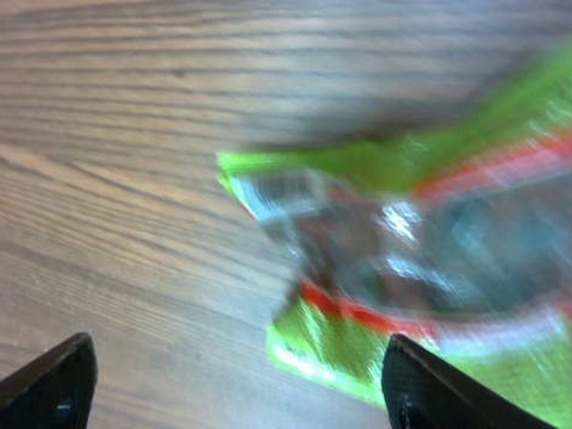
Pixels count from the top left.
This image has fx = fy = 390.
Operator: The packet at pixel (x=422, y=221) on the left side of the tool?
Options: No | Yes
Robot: No
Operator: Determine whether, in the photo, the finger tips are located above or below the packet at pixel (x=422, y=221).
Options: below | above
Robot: below
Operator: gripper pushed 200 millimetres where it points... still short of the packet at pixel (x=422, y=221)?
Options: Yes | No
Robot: No
